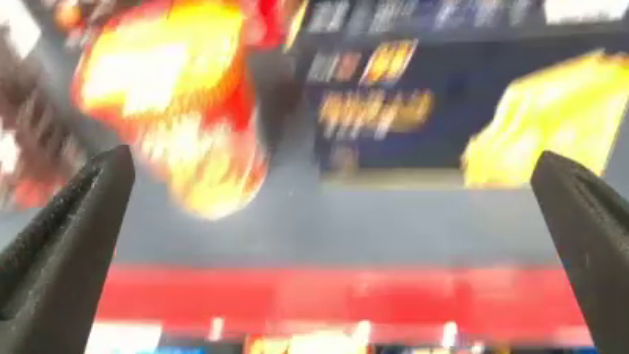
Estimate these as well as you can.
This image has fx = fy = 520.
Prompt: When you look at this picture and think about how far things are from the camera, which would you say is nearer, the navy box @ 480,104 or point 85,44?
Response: The navy box @ 480,104 is closer.

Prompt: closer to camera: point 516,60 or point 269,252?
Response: That's point 516,60.

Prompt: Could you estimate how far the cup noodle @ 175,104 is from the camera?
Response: It's roughly 242 millimetres from the lens.

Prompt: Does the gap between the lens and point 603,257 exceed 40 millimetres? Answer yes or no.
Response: Yes

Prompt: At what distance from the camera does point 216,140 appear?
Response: 273 millimetres, roughly.

